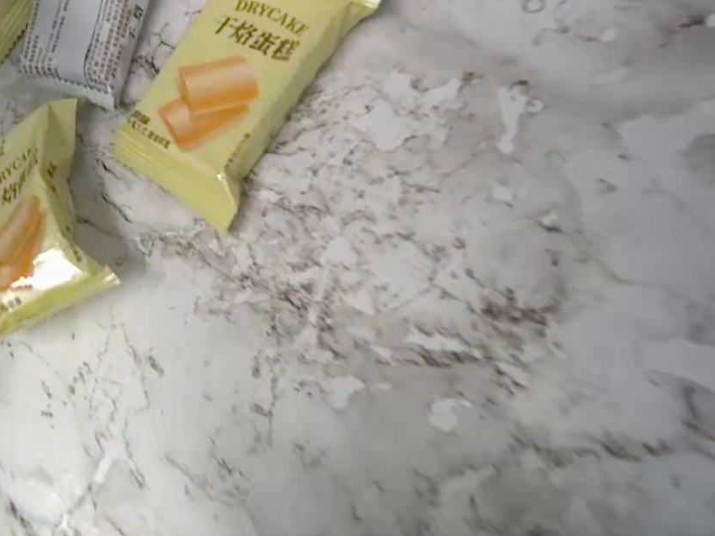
the spot at (x=212, y=379) z-depth: 171 mm
the spot at (x=682, y=337) camera range: 169 mm
the spot at (x=241, y=118) depth: 183 mm
depth to the spot at (x=180, y=188): 184 mm
the spot at (x=166, y=325) / the spot at (x=362, y=266) distance: 62 mm
the spot at (x=362, y=266) distance from viewpoint: 180 mm
